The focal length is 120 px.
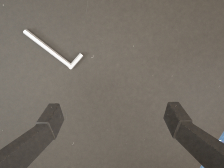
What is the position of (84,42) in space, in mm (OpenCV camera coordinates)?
(-37, -55, 161)

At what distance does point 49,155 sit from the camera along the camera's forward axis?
0.210 metres

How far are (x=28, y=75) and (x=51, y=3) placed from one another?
91mm

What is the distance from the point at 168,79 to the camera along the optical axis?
233 millimetres

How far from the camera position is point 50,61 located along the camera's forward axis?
15.6 cm

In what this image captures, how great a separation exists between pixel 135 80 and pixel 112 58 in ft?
0.191

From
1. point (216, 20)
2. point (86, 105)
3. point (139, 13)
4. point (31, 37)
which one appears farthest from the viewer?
point (216, 20)

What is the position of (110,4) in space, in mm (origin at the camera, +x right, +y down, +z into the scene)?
(-2, -102, 154)

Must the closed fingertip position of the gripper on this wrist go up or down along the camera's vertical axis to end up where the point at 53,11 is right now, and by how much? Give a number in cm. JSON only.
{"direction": "up", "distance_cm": 10.7}

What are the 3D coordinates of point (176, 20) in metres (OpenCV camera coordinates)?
(0.103, -0.101, 0.192)

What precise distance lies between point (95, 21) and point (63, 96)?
11.3 centimetres

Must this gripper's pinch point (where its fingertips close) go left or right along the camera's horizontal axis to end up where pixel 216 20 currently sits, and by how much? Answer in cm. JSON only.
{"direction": "right", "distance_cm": 18.6}

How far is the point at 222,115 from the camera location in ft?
1.149

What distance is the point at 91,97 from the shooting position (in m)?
0.194

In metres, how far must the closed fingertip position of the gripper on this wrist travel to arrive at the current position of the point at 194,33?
0.212

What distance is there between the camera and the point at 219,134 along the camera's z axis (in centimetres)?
38.9

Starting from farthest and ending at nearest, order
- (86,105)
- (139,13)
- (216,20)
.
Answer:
(216,20) → (86,105) → (139,13)

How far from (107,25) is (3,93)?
16.0 centimetres

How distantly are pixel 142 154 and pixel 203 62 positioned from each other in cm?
24.9

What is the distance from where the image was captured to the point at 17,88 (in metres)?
0.155

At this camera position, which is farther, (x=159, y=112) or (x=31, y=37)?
(x=159, y=112)

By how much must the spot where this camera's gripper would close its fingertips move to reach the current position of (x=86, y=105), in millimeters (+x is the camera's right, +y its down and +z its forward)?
(-43, 11, 90)

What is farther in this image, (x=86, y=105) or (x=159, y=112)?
(x=159, y=112)

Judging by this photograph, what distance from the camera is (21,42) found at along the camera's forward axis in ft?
0.457

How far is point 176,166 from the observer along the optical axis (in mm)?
376

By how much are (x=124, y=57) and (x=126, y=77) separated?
0.112 feet
